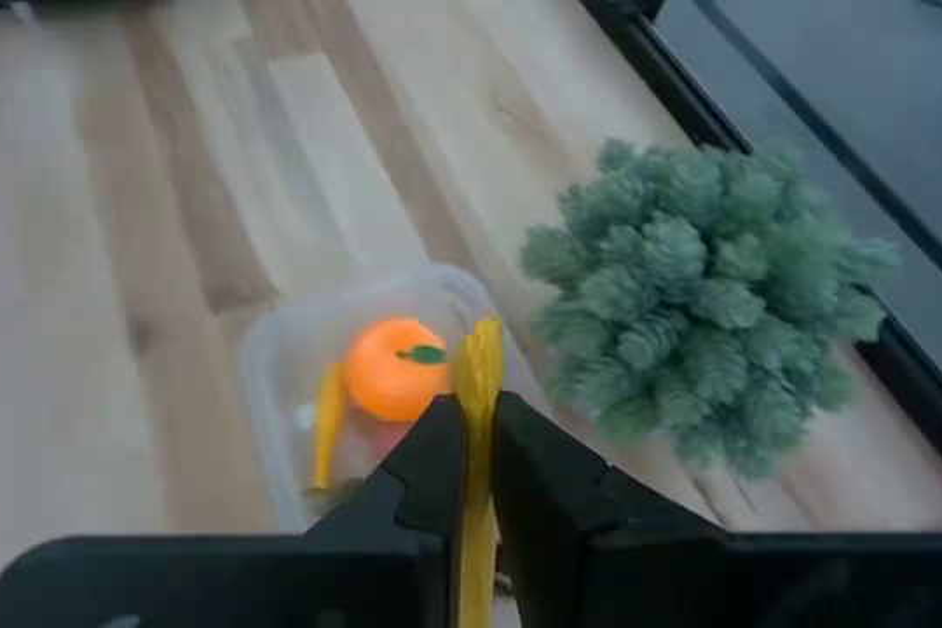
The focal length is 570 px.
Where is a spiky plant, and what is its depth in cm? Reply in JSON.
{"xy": [707, 306], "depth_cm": 20.7}
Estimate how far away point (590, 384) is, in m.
0.225
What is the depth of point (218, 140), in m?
0.373
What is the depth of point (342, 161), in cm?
37.6
